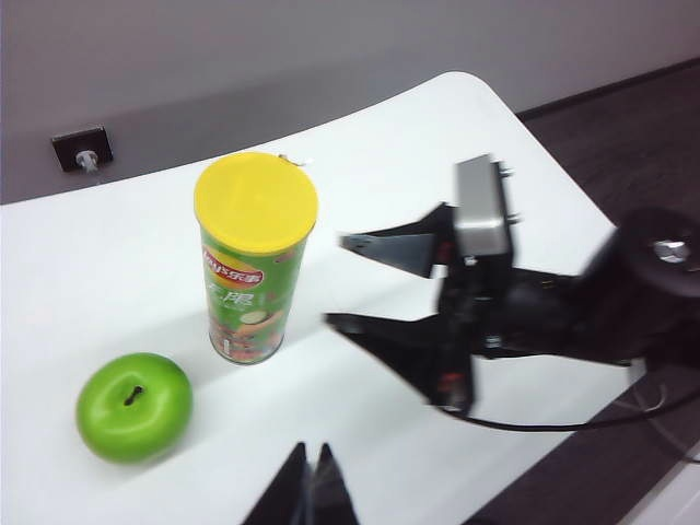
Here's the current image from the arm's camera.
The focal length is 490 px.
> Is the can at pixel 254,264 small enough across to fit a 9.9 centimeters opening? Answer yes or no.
Yes
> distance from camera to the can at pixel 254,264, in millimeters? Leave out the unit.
293
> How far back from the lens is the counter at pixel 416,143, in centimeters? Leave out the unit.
64
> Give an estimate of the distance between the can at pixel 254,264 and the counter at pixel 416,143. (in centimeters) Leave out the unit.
40
